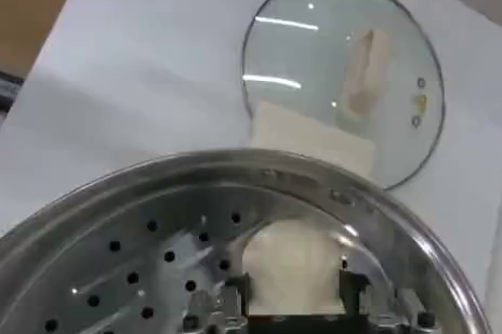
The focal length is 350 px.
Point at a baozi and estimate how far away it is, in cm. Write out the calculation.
Pixel: (293, 265)
Opposite edges: (241, 267), (340, 266)
Size in pixels = sqrt((340 - 241)**2 + (267 - 266)**2) = 99 px
True size ~ 5.5 cm
Depth = focal length * true size / size in pixels = 350 * 5.5 / 99 = 19.4 cm
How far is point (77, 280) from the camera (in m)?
0.203
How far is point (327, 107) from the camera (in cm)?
43.3
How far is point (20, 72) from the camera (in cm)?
98.4
